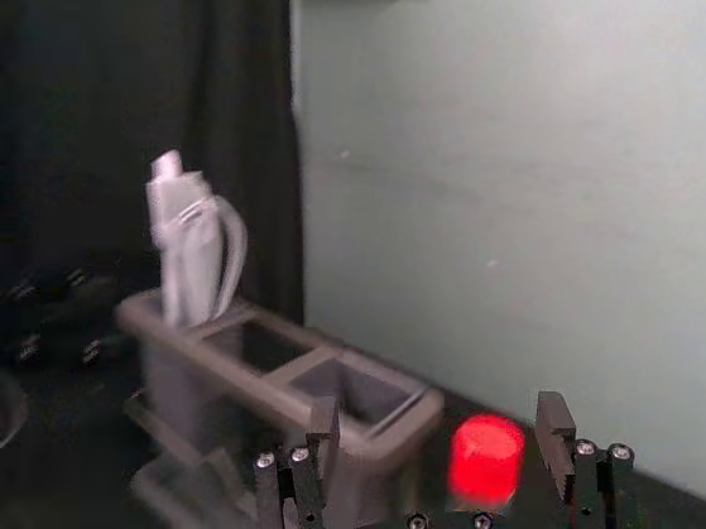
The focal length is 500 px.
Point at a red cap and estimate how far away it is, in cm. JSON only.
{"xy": [485, 461], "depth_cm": 21.2}
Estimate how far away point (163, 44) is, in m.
0.817
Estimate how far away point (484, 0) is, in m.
0.730
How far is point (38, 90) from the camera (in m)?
0.730
